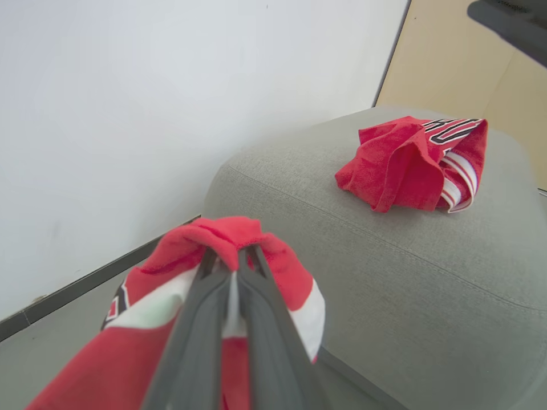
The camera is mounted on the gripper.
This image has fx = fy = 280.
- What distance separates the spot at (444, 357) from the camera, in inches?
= 13.7
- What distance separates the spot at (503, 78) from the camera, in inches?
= 57.3
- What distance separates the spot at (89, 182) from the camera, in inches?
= 18.4
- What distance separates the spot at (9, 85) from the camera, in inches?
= 12.3
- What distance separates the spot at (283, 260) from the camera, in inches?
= 4.1
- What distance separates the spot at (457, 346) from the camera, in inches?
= 13.3
